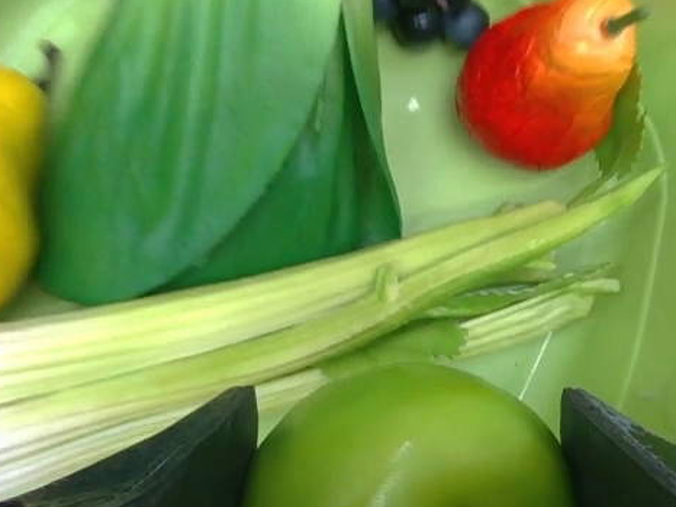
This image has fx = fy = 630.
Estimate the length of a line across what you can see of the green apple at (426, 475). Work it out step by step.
Physical size ≈ 5.9 cm
Opposite edges: (250, 475), (567, 475)
Size in pixels = 567 − 250 = 317 px
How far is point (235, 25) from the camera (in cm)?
16.6
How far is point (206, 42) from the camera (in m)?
0.167
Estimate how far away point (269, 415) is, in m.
0.199
